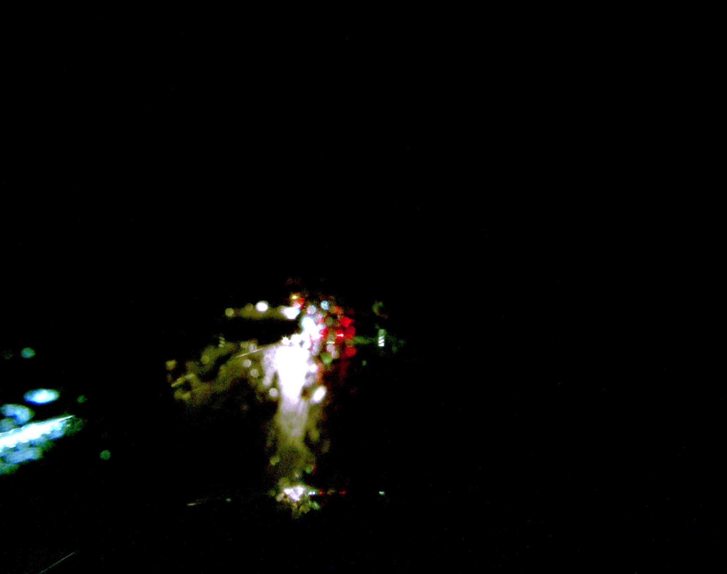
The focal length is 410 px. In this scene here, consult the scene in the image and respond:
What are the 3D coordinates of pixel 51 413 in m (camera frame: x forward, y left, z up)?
(3.82, 3.19, -1.26)

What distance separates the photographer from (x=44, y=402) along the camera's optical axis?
153 inches

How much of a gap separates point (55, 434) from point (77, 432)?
18.9 inches

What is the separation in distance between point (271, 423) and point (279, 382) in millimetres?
5013

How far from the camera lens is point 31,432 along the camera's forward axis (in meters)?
3.67

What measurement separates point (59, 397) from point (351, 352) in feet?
69.5

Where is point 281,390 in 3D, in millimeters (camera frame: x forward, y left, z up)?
(10028, 2068, -2567)

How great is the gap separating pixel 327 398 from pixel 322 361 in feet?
52.2

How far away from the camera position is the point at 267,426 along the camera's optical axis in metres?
6.45

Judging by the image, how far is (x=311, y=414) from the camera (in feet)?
23.5

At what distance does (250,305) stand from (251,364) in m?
3.50

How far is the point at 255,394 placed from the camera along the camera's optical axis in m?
9.12

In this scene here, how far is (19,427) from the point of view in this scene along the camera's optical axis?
12.1 feet

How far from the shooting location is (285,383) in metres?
11.4

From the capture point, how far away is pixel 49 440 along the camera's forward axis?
12.1ft

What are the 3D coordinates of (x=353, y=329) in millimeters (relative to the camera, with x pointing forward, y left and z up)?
(24447, 630, -2498)

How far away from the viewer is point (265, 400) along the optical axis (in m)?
8.45
